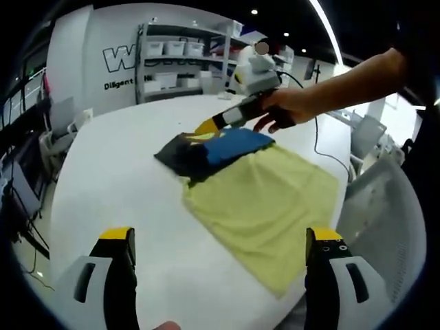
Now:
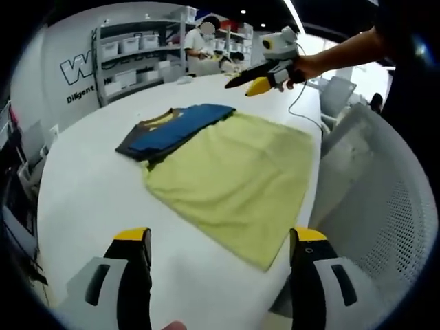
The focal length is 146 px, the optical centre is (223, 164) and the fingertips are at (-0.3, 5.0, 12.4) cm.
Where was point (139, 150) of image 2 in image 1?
[180, 163]
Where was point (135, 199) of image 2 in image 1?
[172, 213]
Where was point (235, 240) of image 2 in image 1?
[260, 269]
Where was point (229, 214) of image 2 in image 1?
[260, 245]
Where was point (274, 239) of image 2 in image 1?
[291, 273]
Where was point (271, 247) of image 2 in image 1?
[287, 279]
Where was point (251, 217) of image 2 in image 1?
[277, 251]
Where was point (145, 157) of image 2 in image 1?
[187, 172]
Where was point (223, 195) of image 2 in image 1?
[257, 226]
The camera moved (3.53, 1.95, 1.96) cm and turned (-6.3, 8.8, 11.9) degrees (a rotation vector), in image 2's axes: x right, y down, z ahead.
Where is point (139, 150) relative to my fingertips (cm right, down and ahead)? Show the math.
In image 1: (180, 163)
Lens distortion: too large to triangulate
Depth by eye ≈ 26.5 cm
Right of the camera ≈ -17.3 cm
Down from the camera ≈ -2.9 cm
Offset = (right, down, depth) − fingertips = (-17.3, -2.9, 26.5) − (-0.3, 5.0, 12.4) = (-17.0, -7.9, 14.1) cm
Would the fingertips close on that exact spot? no
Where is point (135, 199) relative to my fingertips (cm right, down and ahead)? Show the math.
In image 1: (172, 213)
Lens distortion: too large to triangulate
Depth by eye ≈ 19.0 cm
Right of the camera ≈ -13.3 cm
Down from the camera ≈ 5.4 cm
Offset = (right, down, depth) − fingertips = (-13.3, 5.4, 19.0) − (-0.3, 5.0, 12.4) = (-13.0, 0.4, 6.6) cm
Would the fingertips close on that exact spot? no
